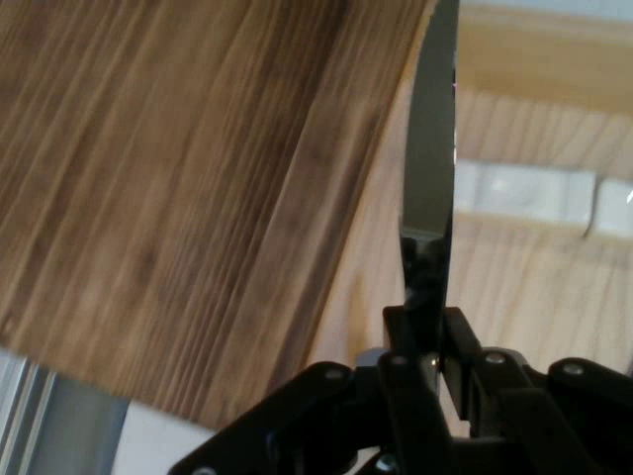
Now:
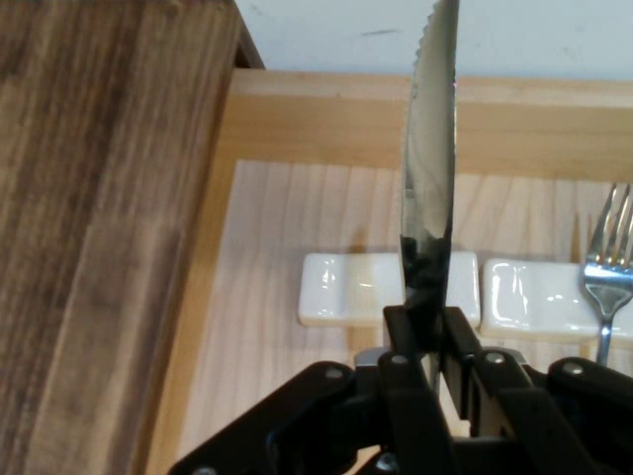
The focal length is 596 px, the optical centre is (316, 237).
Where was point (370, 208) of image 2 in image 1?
[510, 130]
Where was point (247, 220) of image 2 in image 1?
[406, 128]
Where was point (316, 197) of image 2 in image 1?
[465, 117]
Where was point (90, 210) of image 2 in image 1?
[315, 90]
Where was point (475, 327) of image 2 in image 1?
[585, 229]
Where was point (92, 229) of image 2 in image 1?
[315, 103]
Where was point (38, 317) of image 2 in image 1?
[272, 158]
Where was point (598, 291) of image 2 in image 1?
out of view
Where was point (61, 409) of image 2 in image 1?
[286, 220]
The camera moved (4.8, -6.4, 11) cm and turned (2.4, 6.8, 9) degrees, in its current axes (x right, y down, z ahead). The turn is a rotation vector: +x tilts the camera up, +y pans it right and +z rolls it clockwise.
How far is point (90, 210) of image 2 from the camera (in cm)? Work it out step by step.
Same point in image 1: (315, 90)
Lens distortion: small
With the camera's turn undone = (315, 90) rotated by (-2.4, -6.8, -9) degrees = (223, 122)
Shift in x = 223 - 90 = 133 px
Pixels from centre = 223 - 316 = -93 px
Depth = (focal length · move right - pixels from centre · move ahead) / shift = (596 · 4.8 - (-93) · 11) / 133 = (2860.8 - (-1023)) / 133 = 3883.8 / 133 = 29.2 cm
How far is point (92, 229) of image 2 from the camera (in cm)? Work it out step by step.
Same point in image 1: (315, 103)
Lens distortion: small
With the camera's turn undone = (315, 103) rotated by (-2.4, -6.8, -9) degrees = (225, 135)
Shift in x = 225 - 92 = 133 px
Pixels from centre = 225 - 316 = -91 px
Depth = (focal length · move right - pixels from centre · move ahead) / shift = (596 · 4.8 - (-91) · 11) / 133 = (2860.8 - (-1001)) / 133 = 3861.8 / 133 = 29.0 cm
